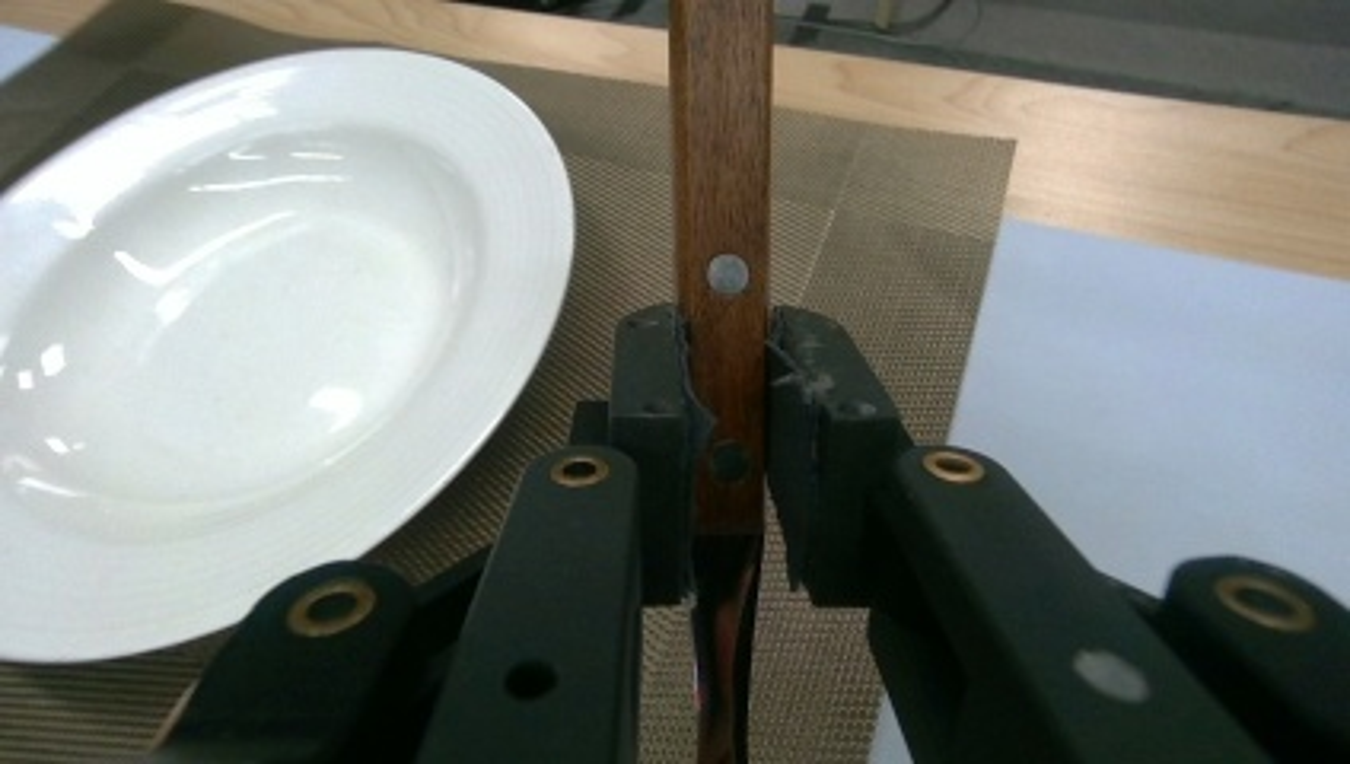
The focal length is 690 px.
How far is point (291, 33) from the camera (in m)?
0.344
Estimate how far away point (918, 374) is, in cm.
20.2
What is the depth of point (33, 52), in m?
0.352
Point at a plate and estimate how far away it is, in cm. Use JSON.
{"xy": [288, 246], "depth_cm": 24.7}
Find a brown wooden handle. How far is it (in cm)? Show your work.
Position in the image: (727, 374)
Edge pixels: (676, 267), (765, 267)
Span in pixels = 765 - 676 = 89 px
Physical span ≈ 1.2 cm
Distance = focal length × physical span / span in pixels = 690 × 1.2 / 89 = 9.3 cm
